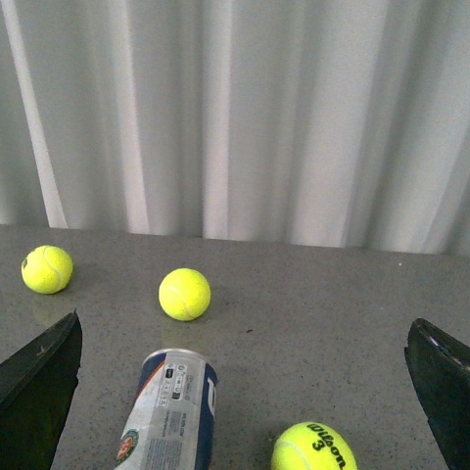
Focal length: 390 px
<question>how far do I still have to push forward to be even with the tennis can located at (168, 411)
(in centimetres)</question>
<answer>13.1</answer>
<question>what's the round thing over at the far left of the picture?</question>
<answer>it's a yellow-green tennis ball.</answer>
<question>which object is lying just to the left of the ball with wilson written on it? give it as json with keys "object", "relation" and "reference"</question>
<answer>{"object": "can", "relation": "left of", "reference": "wilson ball"}</answer>
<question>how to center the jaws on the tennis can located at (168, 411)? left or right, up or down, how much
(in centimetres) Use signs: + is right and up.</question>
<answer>[-3.9, -21.4]</answer>
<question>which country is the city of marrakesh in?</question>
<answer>morocco</answer>
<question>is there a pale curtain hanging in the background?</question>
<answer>yes, there's a pale curtain across the back.</answer>
